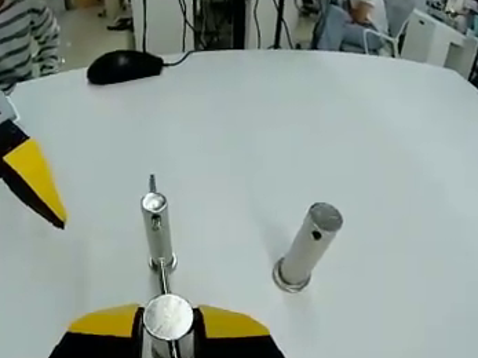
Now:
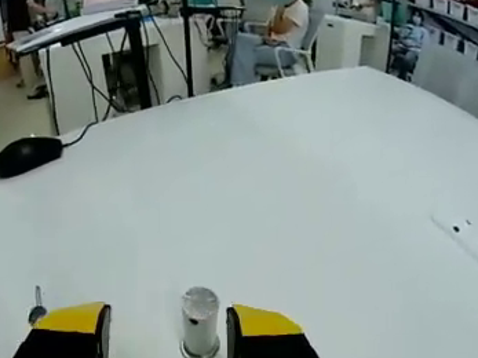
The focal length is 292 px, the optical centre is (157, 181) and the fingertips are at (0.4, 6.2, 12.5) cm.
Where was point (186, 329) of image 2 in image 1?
[297, 246]
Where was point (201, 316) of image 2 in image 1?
[325, 231]
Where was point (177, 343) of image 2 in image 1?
[269, 268]
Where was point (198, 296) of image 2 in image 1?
[322, 212]
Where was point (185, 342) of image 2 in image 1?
[282, 264]
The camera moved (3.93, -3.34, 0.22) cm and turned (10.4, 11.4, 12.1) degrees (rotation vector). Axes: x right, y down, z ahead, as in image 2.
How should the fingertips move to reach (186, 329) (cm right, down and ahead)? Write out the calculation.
Same point in image 1: (297, 246)
Lens distortion: too large to triangulate
Depth by eye ≈ 14.6 cm
Right of the camera ≈ 1.6 cm
Down from the camera ≈ 8.2 cm
From the fingertips = (right, down, depth) − fingertips = (1.6, 8.2, 14.6) − (0.4, 6.2, 12.5) = (1.2, 2.0, 2.1) cm
If I closed now, would that point be between the fingertips? no
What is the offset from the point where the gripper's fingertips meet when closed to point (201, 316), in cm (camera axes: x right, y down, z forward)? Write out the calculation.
Same point in image 1: (325, 231)
Lens distortion: too large to triangulate
Depth by eye ≈ 13.1 cm
Right of the camera ≈ 2.2 cm
Down from the camera ≈ 6.6 cm
From the fingertips = (right, down, depth) − fingertips = (2.2, 6.6, 13.1) − (0.4, 6.2, 12.5) = (1.8, 0.4, 0.6) cm
If I closed now, would that point be between the fingertips? maybe
